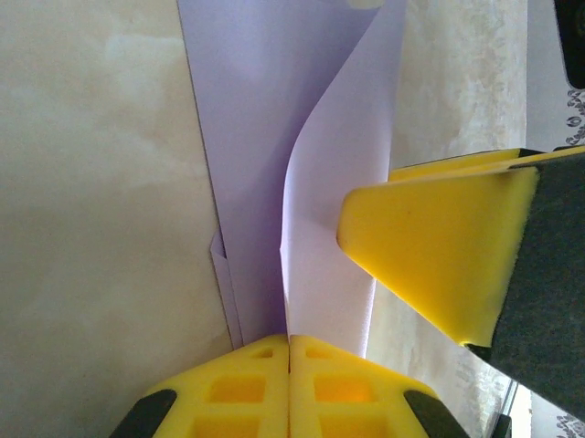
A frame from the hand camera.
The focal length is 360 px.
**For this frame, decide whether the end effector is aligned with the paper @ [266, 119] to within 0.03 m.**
no

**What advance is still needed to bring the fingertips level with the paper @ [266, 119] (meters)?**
0.028 m

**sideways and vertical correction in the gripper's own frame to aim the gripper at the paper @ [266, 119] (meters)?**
0.006 m to the left, then 0.054 m up

